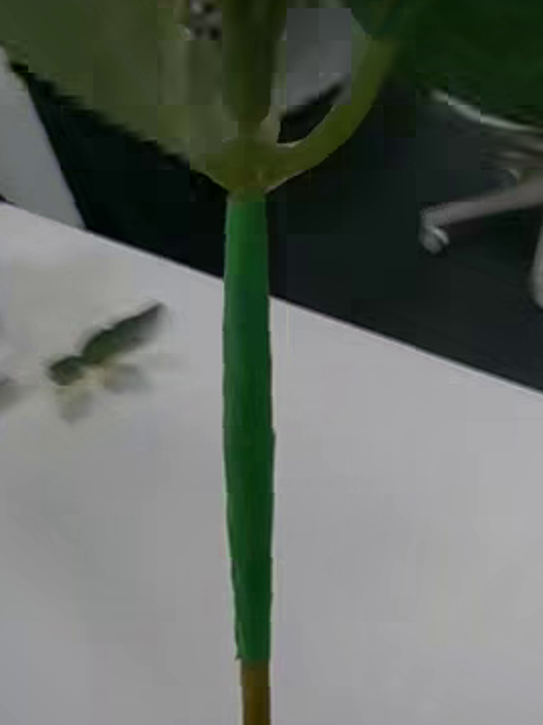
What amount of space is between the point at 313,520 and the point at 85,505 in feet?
0.537

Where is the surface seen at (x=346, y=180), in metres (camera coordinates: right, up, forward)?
(0.243, 0.594, 2.607)

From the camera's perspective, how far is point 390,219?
233.1 centimetres

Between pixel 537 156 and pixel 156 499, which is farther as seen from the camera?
pixel 537 156

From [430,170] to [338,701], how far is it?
7.615 ft

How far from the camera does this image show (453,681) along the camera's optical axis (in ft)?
1.290

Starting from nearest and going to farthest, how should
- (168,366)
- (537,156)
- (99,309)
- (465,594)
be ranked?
(465,594), (168,366), (99,309), (537,156)

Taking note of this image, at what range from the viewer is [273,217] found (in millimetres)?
2504

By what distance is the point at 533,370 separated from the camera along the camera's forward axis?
1.689m

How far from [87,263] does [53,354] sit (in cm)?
16.6

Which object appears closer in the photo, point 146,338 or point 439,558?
point 439,558

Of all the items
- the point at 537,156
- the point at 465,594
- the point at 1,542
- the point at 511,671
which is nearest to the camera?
the point at 511,671

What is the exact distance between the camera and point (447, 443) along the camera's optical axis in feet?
1.729

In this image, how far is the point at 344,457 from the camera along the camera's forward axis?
0.536 m

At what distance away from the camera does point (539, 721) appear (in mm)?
369

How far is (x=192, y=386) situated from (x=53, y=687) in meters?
0.263

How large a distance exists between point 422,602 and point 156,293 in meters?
0.433

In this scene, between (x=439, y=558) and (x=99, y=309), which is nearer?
(x=439, y=558)

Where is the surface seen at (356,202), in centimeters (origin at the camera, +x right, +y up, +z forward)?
(26.0, 49.2, 246.2)

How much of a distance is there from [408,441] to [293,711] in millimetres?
202

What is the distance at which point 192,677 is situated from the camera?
42.3 cm

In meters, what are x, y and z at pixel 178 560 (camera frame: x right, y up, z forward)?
(-0.058, -0.123, 0.492)

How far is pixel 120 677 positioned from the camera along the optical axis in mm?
432
